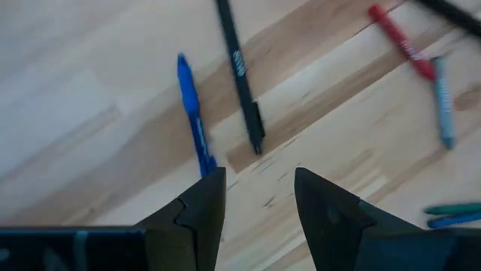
Is the gripper misaligned with the black pen at pixel <240, 83> by more than 1 cm?

yes

As pictured, are the gripper fingers to the left or the right of the blue pen at pixel <191, 113>?

right

If the gripper travels 4.2 cm the way it's pointing, do its fingertips pass the point level with the blue pen at pixel <191, 113>?

no

